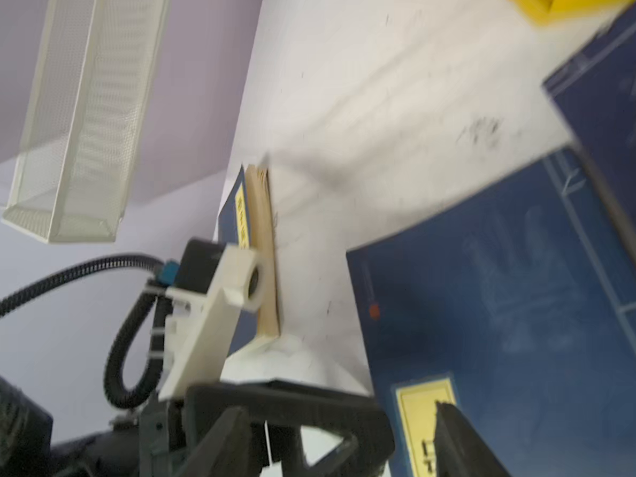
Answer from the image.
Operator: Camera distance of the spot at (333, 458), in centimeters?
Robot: 14.3 cm
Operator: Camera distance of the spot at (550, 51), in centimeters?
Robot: 17.0 cm
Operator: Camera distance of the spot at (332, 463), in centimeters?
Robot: 14.1 cm
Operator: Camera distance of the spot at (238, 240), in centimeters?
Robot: 41.6 cm
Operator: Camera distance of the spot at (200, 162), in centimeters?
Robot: 55.3 cm
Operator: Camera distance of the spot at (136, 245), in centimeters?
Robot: 53.0 cm
